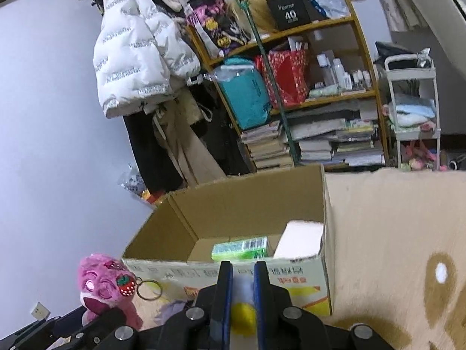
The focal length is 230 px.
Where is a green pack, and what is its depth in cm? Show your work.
Location: (239, 248)
Edges: (210, 255), (270, 246)
Apparent size = √((270 - 210)² + (255 - 246)²) = 61 px
Real size ≈ 7.7 cm
Depth = focal length × real size / apparent size = 230 × 7.7 / 61 = 29.0 cm
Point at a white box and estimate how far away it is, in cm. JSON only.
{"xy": [299, 239], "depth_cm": 25.5}
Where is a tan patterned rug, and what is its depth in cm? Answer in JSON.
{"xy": [430, 241], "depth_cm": 22.8}
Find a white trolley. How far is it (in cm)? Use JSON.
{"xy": [411, 74], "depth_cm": 50.6}
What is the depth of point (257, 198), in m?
0.32
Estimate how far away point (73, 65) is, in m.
0.84
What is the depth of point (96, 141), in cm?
102.9
